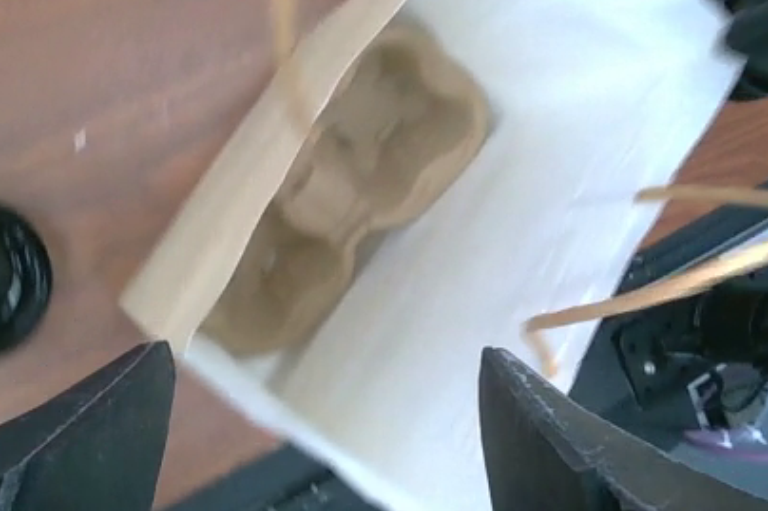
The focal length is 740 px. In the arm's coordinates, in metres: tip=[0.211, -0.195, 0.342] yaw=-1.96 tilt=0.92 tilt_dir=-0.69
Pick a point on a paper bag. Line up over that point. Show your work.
Paper bag: pixel (582, 29)
Spot straight below the gripper: (152, 286)
Offset right in the image ≈ 0.163 m
Offset up in the image ≈ 0.120 m
Image right, in the arm's axes = (cos(yaw), sin(yaw)) = (cos(-1.96), sin(-1.96)) = (-0.379, -0.925)
Image up, in the arm's axes = (-sin(yaw), cos(yaw)) = (0.925, -0.379)
Move = offset right × image right + offset up × image up = 0.163 × (-0.379, -0.925) + 0.120 × (0.925, -0.379) = (0.049, -0.196) m
New position = tip + move = (0.211, -0.195) + (0.049, -0.196) = (0.260, -0.391) m
Length of the move = √(0.049² + (-0.196)²) = 0.202 m
Lined up to begin with (within 0.02 m)? 0.202 ≥ 0.02, so no
